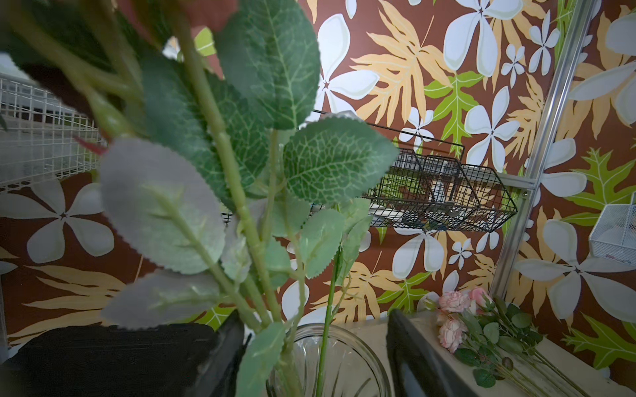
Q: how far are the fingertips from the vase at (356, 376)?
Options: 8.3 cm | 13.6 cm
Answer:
13.6 cm
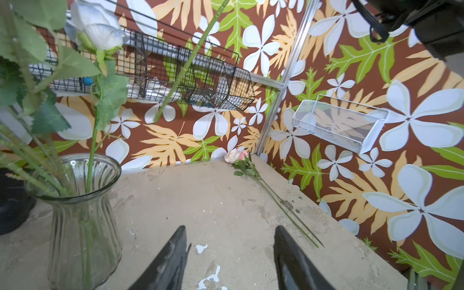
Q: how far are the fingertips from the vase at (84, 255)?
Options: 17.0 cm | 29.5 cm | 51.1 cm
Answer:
29.5 cm
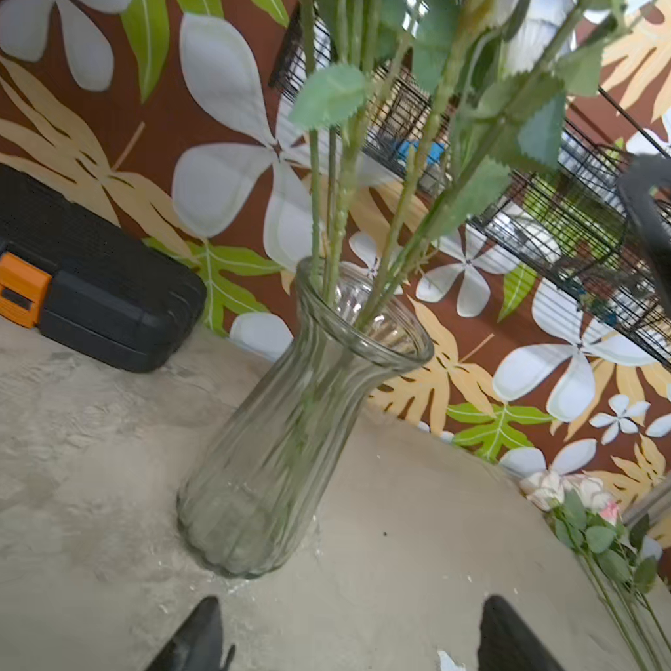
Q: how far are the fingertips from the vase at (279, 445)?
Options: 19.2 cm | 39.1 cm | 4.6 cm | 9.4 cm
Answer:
19.2 cm
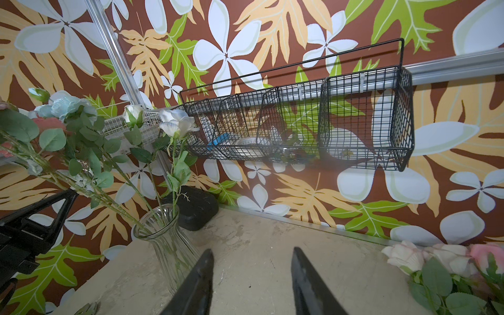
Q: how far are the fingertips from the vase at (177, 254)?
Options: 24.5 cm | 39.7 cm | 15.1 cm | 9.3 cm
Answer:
39.7 cm
